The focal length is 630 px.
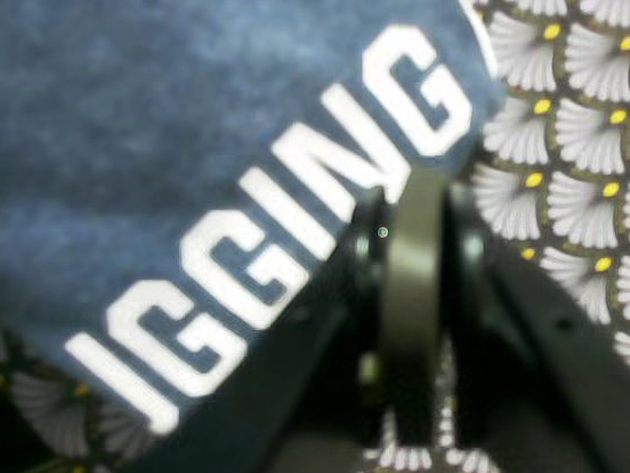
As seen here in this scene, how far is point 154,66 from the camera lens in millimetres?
171

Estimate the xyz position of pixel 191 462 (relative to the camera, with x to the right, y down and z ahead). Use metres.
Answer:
(-0.012, 0.022, 0.063)

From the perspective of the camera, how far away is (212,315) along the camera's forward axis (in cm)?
17.5

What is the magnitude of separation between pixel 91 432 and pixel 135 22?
0.123 metres

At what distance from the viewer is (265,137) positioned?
173 mm

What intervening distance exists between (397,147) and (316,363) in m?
0.109

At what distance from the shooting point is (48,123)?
0.174 meters

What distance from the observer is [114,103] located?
172 mm

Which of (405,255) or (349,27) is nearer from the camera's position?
(405,255)

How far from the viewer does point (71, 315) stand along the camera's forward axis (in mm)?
177

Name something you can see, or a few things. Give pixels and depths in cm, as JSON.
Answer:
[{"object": "T-shirt", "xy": [47, 70], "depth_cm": 17.4}, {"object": "lettering", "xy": [275, 217], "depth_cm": 17.4}]

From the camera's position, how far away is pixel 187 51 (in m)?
0.171

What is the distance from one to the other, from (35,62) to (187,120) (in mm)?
39

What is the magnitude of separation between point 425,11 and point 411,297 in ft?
0.357

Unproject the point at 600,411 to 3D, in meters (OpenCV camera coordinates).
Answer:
(0.030, 0.018, 0.061)

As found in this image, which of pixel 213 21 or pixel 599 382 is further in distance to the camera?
pixel 213 21

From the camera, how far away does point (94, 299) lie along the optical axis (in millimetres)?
176

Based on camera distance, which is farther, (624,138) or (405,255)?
(624,138)
